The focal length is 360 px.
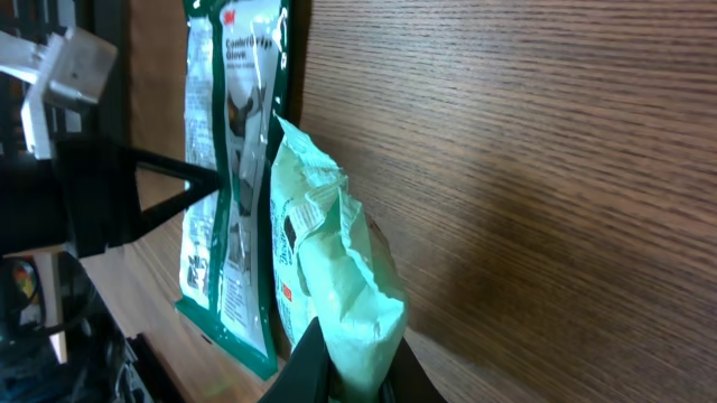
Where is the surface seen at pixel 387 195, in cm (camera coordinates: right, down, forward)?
(1.6, -0.3, 18.4)

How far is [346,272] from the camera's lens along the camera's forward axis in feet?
0.244

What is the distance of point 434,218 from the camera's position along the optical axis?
0.168 metres

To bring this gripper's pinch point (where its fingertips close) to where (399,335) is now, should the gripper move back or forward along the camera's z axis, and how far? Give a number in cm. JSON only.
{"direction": "back", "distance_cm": 2.5}

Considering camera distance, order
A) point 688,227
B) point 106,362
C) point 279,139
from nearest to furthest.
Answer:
point 688,227
point 279,139
point 106,362

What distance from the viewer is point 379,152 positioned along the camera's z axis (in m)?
0.185

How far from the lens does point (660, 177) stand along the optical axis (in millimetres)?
112

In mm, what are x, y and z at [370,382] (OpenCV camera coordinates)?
(3, 34, 68)

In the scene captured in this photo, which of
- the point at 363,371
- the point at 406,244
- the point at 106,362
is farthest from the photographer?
the point at 106,362

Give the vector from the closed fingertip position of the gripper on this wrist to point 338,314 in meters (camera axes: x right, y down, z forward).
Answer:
(-0.003, -0.013, -0.025)

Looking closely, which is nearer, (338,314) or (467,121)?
(338,314)

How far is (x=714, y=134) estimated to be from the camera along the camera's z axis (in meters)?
0.103

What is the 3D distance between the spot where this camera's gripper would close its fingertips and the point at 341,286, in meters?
0.029

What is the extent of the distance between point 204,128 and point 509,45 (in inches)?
8.81

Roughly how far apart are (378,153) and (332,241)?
0.368ft

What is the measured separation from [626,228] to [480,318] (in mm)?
67

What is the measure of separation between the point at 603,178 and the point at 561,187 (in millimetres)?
13

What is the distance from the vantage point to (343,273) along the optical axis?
74 mm

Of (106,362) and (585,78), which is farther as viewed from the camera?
(106,362)

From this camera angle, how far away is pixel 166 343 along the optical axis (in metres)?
0.439

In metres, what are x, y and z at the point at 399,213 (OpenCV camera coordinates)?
(0.022, 0.006, 0.180)

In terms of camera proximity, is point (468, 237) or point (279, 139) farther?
point (279, 139)

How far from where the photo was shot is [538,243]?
0.453ft

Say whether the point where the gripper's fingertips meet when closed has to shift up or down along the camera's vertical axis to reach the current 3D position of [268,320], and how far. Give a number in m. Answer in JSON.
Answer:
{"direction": "down", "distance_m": 0.052}

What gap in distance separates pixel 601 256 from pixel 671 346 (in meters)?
0.033

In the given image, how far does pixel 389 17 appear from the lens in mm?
172

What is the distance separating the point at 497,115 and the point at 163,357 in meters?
0.486
